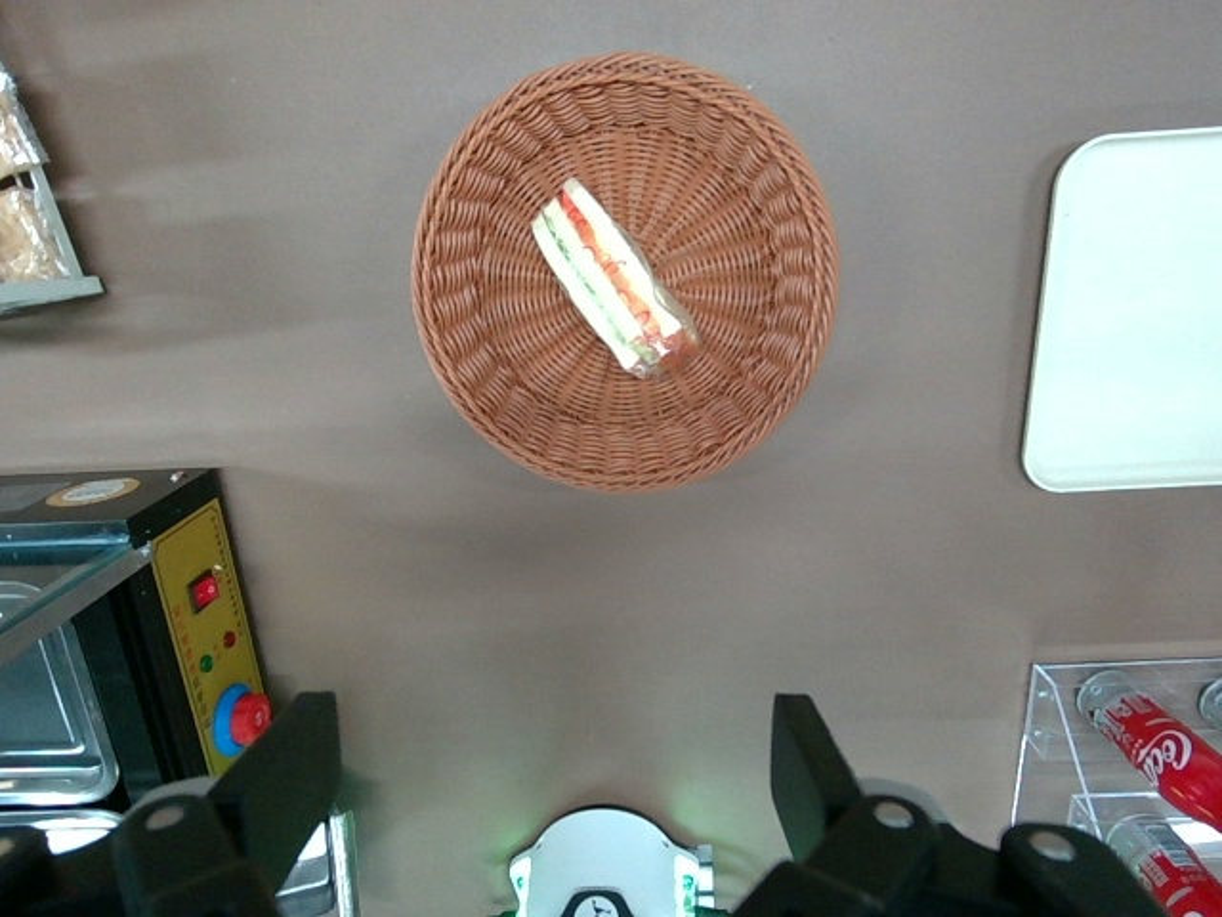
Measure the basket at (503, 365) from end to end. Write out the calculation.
Actual size ≈ 29.1 cm
Endpoints: (624, 54), (624, 490)
Size in pixels = 490 − 54 = 436 px
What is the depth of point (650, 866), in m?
0.671
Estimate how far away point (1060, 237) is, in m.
0.539
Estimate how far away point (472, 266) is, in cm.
54.6
